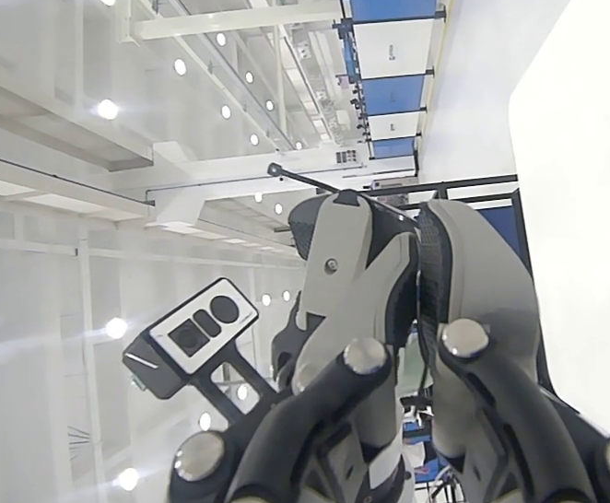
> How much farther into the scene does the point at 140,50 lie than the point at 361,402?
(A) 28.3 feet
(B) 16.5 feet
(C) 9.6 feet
B
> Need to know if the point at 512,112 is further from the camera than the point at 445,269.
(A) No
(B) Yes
B
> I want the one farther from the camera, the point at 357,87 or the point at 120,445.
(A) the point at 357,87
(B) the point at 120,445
A
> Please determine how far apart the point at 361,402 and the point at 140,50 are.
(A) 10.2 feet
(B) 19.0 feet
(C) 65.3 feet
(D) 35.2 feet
B
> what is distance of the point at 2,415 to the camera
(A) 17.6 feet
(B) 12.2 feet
B
